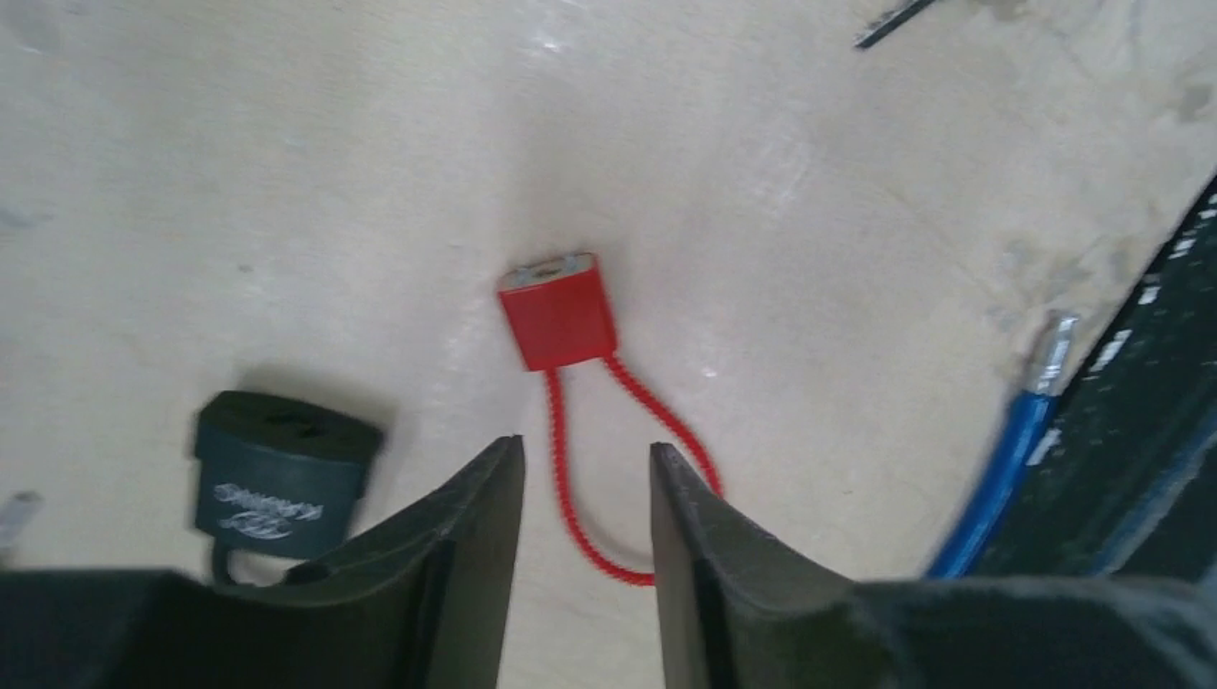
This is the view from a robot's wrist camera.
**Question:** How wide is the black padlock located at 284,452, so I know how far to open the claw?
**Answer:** 5 centimetres

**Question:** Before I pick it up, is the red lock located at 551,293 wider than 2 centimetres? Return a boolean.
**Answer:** true

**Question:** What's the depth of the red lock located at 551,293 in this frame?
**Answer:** 19 centimetres

